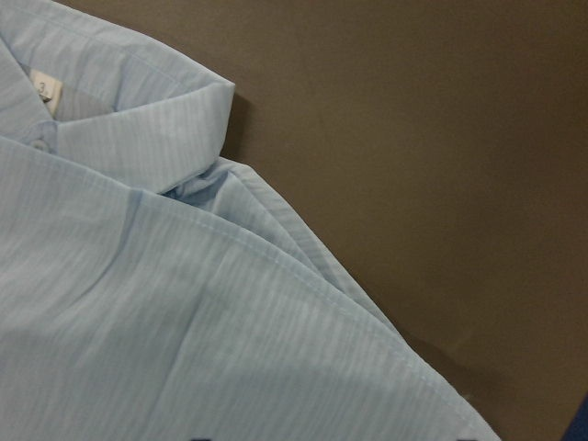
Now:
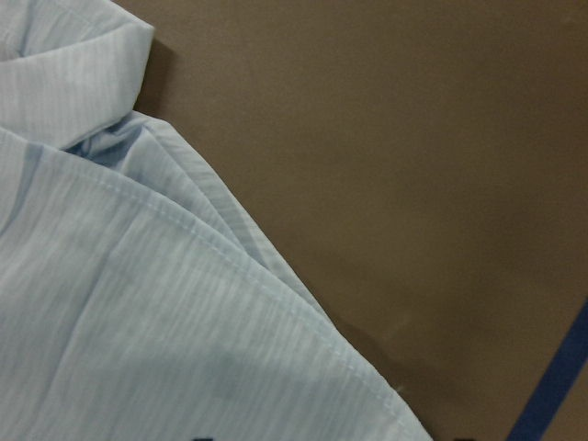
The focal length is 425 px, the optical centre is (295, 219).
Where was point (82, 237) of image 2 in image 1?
[182, 269]
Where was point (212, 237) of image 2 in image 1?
[294, 266]
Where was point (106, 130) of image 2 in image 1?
[198, 177]
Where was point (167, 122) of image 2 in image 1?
[248, 166]
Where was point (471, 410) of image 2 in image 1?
[531, 412]
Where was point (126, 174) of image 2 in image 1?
[217, 213]
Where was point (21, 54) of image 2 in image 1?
[115, 109]
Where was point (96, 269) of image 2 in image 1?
[195, 297]
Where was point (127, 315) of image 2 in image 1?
[225, 336]
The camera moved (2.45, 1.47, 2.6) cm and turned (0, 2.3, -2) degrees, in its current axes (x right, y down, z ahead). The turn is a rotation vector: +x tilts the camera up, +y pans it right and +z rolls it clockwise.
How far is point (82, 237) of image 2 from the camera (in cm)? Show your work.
Same point in image 1: (182, 269)
Lens distortion: small
Without the rotation = (182, 269) rotated by (0, -2.3, 2) degrees = (162, 265)
Parallax in x = 162 - 82 = 80 px
Pixels from centre = 162 - 295 = -133 px
Depth = (focal length × move right - pixels from centre × move ahead) / parallax = (425 × 2.45 - (-133) × 2.6) / 80 = (1041.25 - (-345.8)) / 80 = 1387.05 / 80 = 17.3 cm
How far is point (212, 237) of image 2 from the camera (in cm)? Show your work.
Same point in image 1: (294, 266)
Lens distortion: small
Without the rotation = (294, 266) rotated by (0, -2.3, 2) degrees = (275, 266)
Parallax in x = 275 - 212 = 63 px
Pixels from centre = 275 - 295 = -20 px
Depth = (focal length × move right - pixels from centre × move ahead) / parallax = (425 × 2.45 - (-20) × 2.6) / 63 = (1041.25 - (-52)) / 63 = 1093.25 / 63 = 17.4 cm
